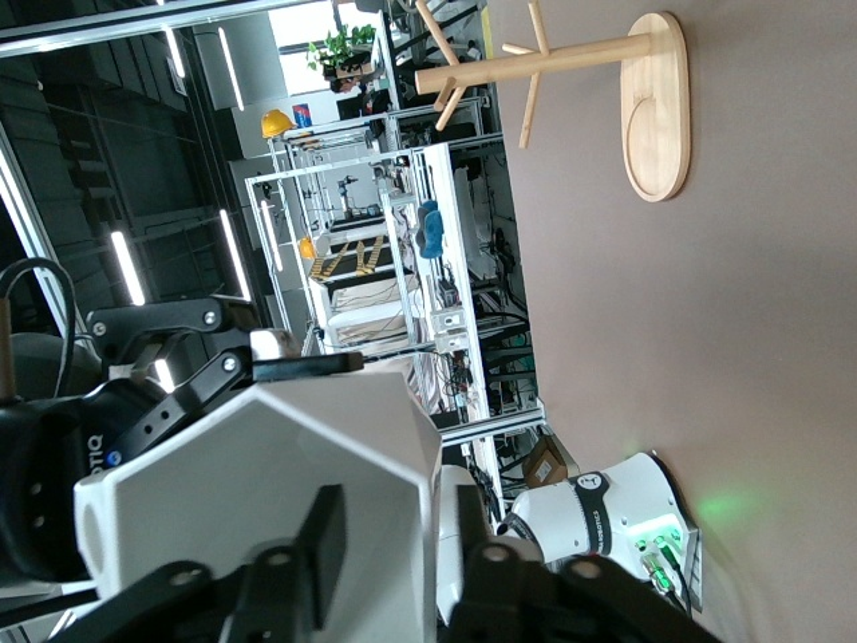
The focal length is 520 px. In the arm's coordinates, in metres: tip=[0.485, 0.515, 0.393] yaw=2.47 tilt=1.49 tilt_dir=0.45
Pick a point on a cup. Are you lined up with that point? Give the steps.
Cup: at (269, 497)
Spot straight below the gripper: (397, 512)
Gap right in the picture ≈ -0.014 m
Gap up in the picture ≈ -0.008 m (as if seen from straight overhead; perspective puts the point's pixel above the landing spot)
Picture right, in the arm's axes = (cos(yaw), sin(yaw)) = (cos(2.47), sin(2.47)) = (-0.783, 0.622)
Picture up, in the arm's axes = (-sin(yaw), cos(yaw)) = (-0.622, -0.783)
Move = gap right · picture right + gap up · picture up = -0.014 · (-0.783, 0.622) + (-0.008) · (-0.622, -0.783) = (0.016, -0.002) m
New position = tip + move = (0.485, 0.515) + (0.016, -0.002) = (0.501, 0.513) m
Distance to move = √(0.016² + (-0.002)²) = 0.016 m
Lined up (within 0.02 m)? 0.016 < 0.02, so yes
